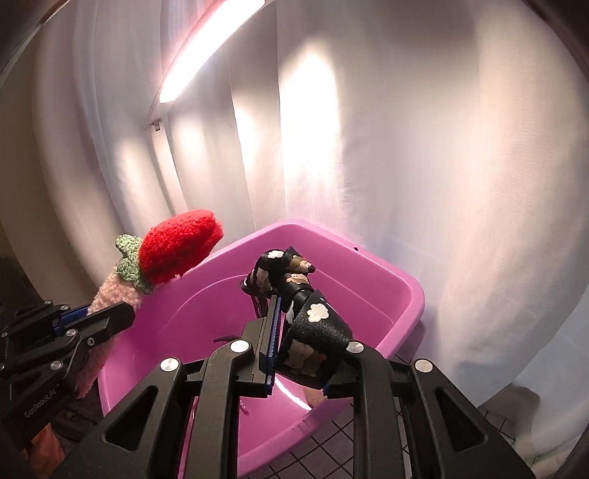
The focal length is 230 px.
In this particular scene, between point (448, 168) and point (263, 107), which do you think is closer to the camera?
point (448, 168)

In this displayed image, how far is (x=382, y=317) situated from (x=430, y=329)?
6.9cm

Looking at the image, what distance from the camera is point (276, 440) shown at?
0.113 m

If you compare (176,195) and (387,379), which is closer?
(387,379)

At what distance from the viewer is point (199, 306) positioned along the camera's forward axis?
316mm

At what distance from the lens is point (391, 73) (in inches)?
6.48

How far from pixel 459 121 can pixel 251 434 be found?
1.462ft

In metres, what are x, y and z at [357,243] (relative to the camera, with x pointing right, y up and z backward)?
(0.081, 0.011, -0.291)

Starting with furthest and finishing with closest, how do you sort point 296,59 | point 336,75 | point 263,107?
1. point 263,107
2. point 296,59
3. point 336,75

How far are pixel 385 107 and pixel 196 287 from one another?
0.335 meters

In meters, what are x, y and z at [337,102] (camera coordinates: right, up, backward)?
(0.042, 0.149, -0.190)

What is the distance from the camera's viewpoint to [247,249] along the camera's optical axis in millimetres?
340

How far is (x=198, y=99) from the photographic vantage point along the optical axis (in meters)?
0.317

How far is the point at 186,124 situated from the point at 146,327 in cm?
34.8

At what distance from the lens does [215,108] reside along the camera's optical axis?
13.91 inches

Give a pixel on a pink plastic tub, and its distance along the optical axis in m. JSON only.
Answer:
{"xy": [387, 291], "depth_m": 0.257}

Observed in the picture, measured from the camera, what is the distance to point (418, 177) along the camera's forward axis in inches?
8.29

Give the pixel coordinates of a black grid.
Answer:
(331, 450)

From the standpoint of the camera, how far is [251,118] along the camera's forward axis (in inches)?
12.20
